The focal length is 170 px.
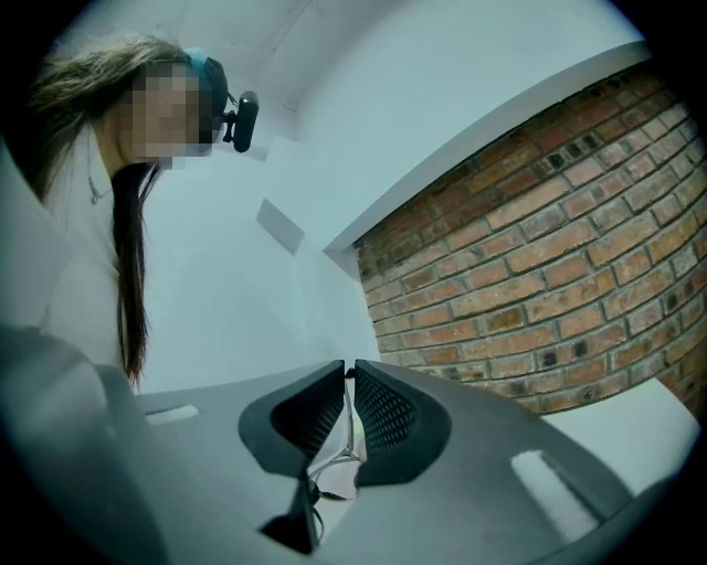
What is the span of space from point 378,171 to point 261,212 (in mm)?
489

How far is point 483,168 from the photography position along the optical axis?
0.342 m

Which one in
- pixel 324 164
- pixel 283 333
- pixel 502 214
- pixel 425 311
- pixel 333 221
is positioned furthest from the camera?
pixel 324 164

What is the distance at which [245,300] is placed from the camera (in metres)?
0.495

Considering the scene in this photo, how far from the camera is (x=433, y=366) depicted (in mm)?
433

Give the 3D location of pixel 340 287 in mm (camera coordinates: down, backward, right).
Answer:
(27, -626, -49)

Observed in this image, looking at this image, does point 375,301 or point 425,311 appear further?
point 375,301

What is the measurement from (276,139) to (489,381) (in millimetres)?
1541

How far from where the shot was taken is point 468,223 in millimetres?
385

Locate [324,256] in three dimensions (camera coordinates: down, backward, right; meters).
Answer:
(-0.093, -0.637, -0.114)

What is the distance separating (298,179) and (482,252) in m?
0.798

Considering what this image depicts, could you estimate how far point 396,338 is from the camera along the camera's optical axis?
0.544 metres

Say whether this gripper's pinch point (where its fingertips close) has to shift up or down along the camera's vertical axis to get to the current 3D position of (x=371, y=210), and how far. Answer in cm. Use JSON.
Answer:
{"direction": "up", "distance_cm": 26.5}

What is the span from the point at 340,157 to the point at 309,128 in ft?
1.797

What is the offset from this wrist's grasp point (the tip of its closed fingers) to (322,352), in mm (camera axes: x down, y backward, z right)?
(188, -416, -98)

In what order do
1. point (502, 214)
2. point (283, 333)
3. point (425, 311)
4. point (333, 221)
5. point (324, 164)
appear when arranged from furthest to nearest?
point (324, 164) → point (333, 221) → point (283, 333) → point (425, 311) → point (502, 214)

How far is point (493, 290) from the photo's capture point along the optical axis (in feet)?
1.106

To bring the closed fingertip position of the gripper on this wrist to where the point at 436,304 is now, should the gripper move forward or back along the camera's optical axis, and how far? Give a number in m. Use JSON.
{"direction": "forward", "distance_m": 0.340}

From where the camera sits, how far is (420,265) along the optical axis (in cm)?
49.3

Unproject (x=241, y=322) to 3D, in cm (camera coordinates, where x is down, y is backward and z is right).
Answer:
(13.5, -46.2, -35.6)

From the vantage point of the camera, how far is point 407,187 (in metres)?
0.419

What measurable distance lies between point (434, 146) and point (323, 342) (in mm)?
640

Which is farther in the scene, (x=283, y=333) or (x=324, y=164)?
(x=324, y=164)

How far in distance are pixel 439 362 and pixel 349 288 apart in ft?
1.318

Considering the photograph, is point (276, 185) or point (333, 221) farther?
point (276, 185)

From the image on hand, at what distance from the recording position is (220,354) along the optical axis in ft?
1.278

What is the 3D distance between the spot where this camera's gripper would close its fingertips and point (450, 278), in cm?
42.1
